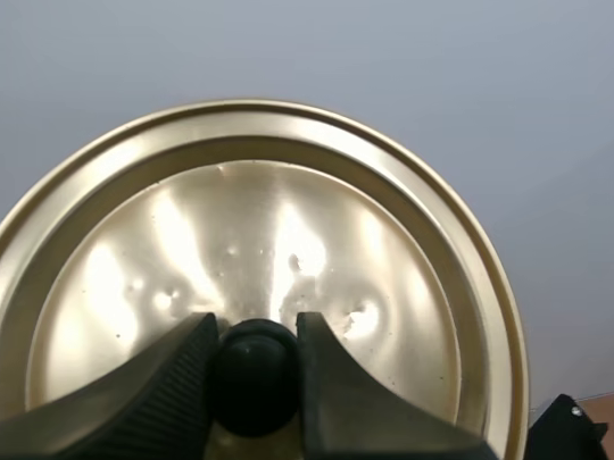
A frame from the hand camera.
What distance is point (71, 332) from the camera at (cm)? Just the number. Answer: 13.8
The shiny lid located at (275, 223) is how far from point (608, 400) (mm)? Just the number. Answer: 709
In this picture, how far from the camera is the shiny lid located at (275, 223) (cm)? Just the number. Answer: 14.9
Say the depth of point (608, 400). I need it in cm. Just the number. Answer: 64.0
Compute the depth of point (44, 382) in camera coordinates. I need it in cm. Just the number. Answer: 13.4
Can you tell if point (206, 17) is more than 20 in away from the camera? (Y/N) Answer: N
